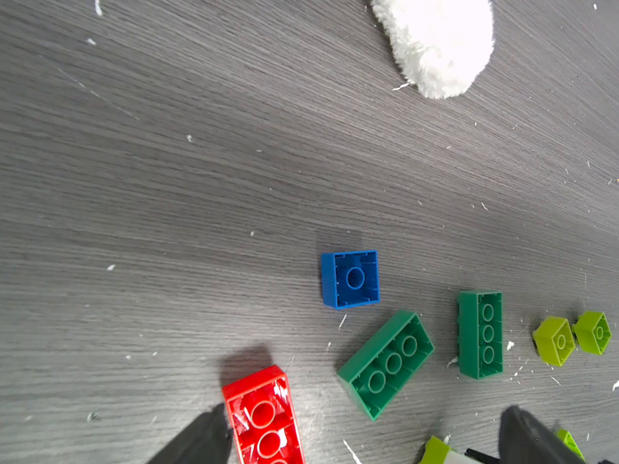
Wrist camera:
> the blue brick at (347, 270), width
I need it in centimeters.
Roughly 3.7 centimeters.
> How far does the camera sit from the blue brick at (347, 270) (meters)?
Roughly 0.197 meters.
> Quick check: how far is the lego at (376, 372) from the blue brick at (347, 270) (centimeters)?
Roughly 6.7 centimeters.
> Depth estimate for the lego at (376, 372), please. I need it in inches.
Roughly 8.3 inches.
